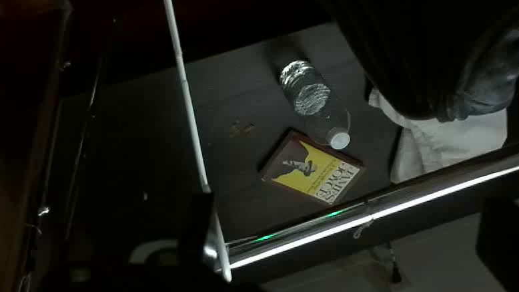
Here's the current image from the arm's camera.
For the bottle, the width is 66 mm.
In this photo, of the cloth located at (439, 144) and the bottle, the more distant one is the cloth.
